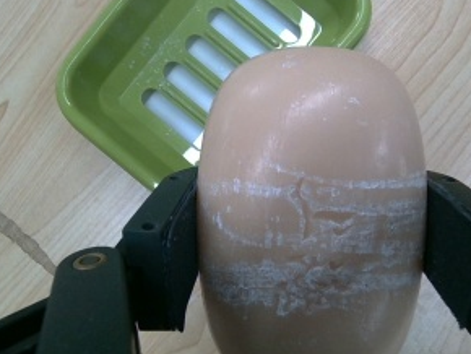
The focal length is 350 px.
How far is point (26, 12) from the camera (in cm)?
18.5
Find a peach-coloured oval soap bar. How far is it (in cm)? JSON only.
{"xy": [312, 177], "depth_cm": 7.2}
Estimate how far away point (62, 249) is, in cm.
18.9
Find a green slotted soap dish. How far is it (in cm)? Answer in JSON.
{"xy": [150, 62], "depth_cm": 16.9}
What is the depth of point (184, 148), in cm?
17.3
